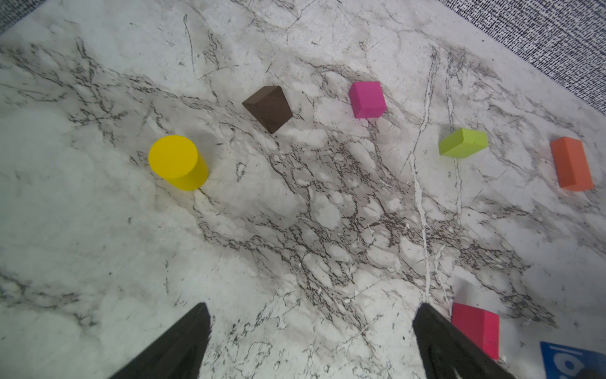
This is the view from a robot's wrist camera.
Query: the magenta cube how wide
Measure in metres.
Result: ~0.033 m
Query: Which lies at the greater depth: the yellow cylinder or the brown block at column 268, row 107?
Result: The brown block
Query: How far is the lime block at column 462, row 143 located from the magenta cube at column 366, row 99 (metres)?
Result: ~0.101 m
